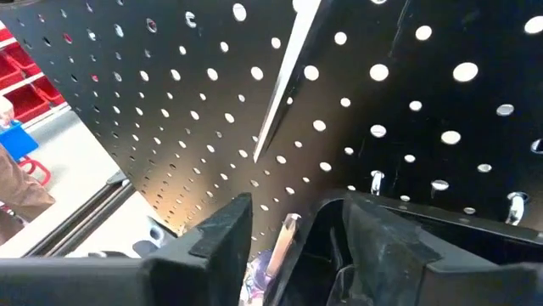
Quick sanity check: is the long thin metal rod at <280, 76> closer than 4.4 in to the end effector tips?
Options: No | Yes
Yes
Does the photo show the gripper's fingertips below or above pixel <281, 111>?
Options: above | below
below
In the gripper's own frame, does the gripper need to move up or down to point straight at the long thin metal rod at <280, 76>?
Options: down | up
up
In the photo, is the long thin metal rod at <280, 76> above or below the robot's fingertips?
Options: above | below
above
